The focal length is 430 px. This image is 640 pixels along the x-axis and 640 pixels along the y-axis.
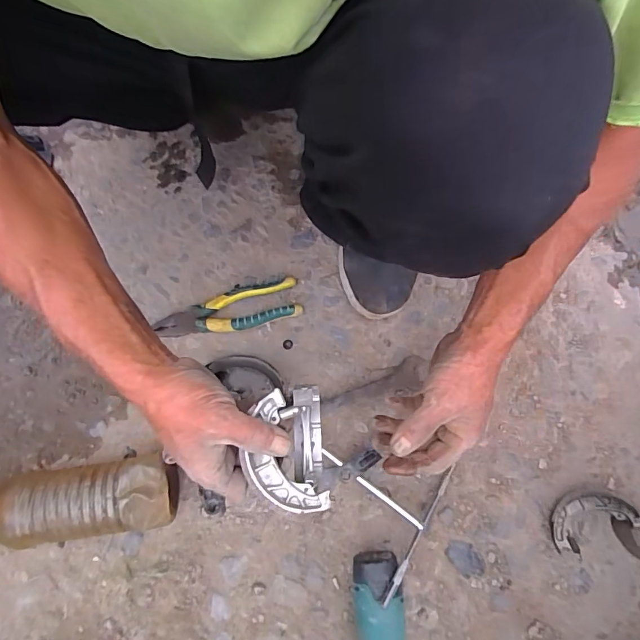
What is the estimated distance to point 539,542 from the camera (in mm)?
506

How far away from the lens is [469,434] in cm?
36.9

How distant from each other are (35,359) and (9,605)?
0.901ft

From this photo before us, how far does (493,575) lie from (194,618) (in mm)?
344

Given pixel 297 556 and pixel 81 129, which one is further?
pixel 81 129

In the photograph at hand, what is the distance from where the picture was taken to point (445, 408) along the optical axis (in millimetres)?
354

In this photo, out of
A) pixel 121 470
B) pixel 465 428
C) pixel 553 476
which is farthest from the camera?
pixel 553 476

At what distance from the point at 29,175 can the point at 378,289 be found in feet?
1.18

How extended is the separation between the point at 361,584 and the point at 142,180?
582 mm

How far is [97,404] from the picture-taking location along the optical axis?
529 millimetres

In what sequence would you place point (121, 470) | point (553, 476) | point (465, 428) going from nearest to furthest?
point (465, 428)
point (121, 470)
point (553, 476)

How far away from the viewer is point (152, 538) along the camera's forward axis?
0.49m

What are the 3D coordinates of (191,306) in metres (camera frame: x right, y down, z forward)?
(-0.166, -0.017, 0.551)

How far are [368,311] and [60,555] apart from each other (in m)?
0.46

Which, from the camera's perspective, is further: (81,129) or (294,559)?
(81,129)

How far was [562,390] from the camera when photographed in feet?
1.81

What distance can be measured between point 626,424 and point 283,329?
1.488 feet

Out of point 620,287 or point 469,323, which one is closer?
point 469,323

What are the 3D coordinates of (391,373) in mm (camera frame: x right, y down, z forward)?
(91, 67, 539)

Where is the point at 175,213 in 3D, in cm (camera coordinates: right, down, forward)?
(-20.0, -14.7, 59.1)

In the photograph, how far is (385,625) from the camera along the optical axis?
437 mm

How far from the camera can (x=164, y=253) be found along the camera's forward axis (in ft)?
1.90

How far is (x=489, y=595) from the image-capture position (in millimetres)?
493
